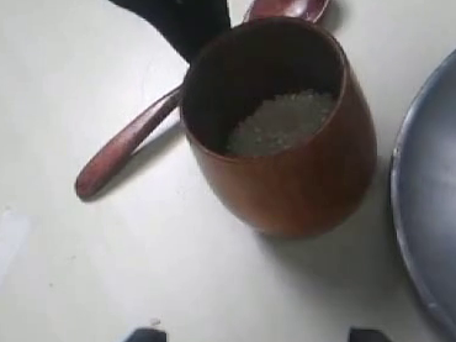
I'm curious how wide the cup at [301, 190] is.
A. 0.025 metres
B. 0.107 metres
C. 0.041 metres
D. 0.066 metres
D.

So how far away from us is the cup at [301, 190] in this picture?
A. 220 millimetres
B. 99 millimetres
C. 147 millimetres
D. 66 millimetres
A.

